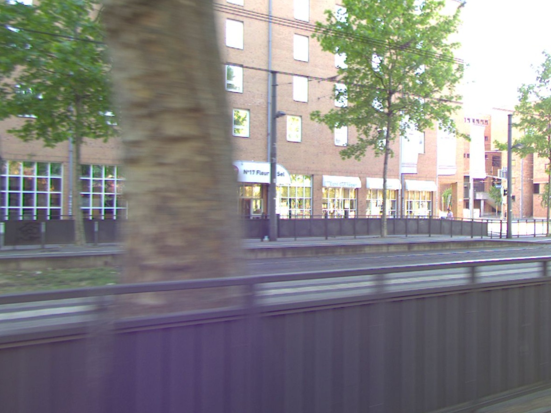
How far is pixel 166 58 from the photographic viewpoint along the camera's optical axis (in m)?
2.85

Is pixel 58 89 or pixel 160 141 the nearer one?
pixel 160 141

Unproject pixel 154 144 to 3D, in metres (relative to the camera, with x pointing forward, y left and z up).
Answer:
(2.91, 0.73, 0.36)

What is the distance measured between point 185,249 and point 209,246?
5.9 inches

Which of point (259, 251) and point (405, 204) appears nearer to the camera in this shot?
point (259, 251)

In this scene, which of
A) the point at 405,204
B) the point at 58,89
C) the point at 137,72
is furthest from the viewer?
the point at 405,204

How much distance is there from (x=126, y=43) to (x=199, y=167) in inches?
31.7

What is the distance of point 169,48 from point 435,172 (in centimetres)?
3805

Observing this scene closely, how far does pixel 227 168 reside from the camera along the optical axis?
320 cm

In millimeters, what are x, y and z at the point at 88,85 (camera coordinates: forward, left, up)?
(13873, 5259, 3309)

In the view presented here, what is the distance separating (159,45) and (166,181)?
0.78 metres

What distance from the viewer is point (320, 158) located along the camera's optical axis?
3319cm

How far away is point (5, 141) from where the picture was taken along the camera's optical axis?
25475 millimetres

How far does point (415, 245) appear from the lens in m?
16.8

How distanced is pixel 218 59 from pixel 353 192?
32.1 m

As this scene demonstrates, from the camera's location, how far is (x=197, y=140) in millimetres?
2952

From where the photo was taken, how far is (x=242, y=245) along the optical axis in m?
3.26

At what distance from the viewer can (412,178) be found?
1448 inches

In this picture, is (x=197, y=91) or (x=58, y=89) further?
(x=58, y=89)

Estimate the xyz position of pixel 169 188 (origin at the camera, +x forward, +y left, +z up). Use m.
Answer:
(2.90, 0.63, 0.11)

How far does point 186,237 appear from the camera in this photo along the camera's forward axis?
289 cm

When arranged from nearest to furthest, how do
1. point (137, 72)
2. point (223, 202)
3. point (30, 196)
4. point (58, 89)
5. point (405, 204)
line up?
point (137, 72)
point (223, 202)
point (58, 89)
point (30, 196)
point (405, 204)

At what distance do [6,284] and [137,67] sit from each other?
8314mm
